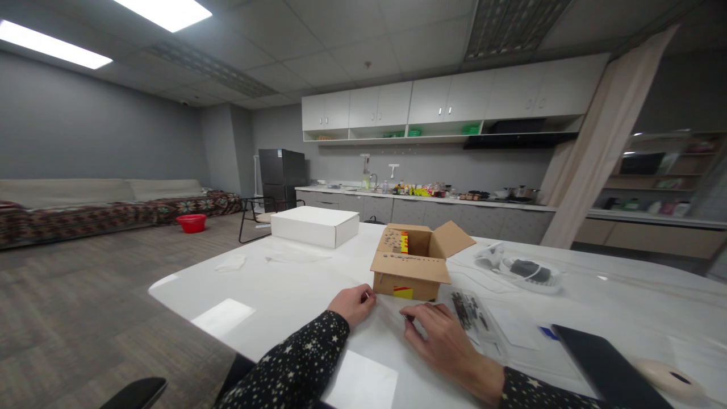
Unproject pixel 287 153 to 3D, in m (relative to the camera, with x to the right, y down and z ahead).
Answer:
(-1.182, -1.125, 2.799)

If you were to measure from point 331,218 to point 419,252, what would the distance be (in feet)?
1.237

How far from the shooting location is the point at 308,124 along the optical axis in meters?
2.765

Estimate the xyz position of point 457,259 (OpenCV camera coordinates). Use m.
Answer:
(0.348, 0.259, 0.659)

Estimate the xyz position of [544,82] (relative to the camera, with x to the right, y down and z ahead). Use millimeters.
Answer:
(1633, -1494, 1611)

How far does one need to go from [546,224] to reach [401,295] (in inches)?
102.40

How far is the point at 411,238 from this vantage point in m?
0.620

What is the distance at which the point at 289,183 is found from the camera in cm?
289.5

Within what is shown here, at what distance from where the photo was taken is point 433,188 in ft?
8.080

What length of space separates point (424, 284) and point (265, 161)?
11.330 feet

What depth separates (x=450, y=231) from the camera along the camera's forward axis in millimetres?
480

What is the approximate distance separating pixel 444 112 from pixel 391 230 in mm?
2244

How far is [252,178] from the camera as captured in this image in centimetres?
393.0

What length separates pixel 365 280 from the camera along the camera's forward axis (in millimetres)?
544

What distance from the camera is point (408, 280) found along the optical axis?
0.428 metres

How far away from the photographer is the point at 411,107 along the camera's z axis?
212.5 centimetres
